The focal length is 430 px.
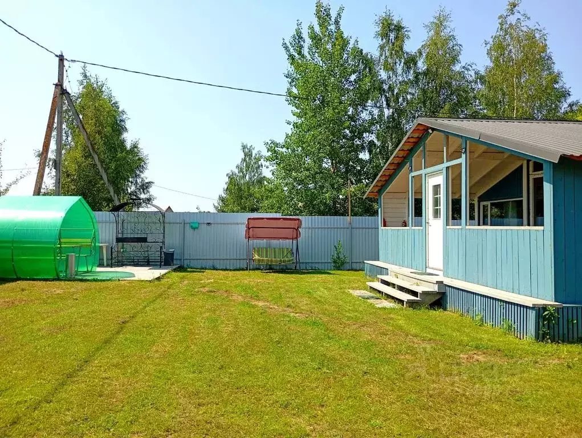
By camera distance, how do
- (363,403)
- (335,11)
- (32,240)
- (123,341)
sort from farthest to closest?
(335,11) > (32,240) > (123,341) > (363,403)

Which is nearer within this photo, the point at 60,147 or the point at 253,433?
the point at 253,433

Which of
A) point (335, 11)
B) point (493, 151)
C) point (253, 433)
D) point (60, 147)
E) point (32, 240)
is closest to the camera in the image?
point (253, 433)

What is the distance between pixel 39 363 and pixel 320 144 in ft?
59.1

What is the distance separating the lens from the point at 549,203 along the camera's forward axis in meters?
5.53

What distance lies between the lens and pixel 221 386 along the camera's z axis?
3936 millimetres

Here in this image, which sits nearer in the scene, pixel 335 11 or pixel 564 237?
pixel 564 237

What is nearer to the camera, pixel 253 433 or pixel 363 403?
pixel 253 433

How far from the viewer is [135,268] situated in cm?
1491

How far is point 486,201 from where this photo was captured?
1120 centimetres

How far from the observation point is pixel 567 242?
5543mm

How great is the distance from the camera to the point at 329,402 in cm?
361

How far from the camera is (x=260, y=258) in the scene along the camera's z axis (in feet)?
49.8

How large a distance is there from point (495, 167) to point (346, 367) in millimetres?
7713

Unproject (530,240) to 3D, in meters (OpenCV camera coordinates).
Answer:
(3.31, 0.29, 5.94)

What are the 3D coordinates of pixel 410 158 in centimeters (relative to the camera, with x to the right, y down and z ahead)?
(288, -147, 1041)

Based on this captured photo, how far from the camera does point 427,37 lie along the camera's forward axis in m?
24.2

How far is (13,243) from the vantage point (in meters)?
11.5

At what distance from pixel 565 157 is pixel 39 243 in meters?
12.0

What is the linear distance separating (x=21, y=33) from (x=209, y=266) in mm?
9397

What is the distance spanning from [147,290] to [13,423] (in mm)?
6990

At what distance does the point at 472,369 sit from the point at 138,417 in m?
3.29

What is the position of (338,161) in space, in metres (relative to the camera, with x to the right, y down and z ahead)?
(2.42, -2.96, 22.00)
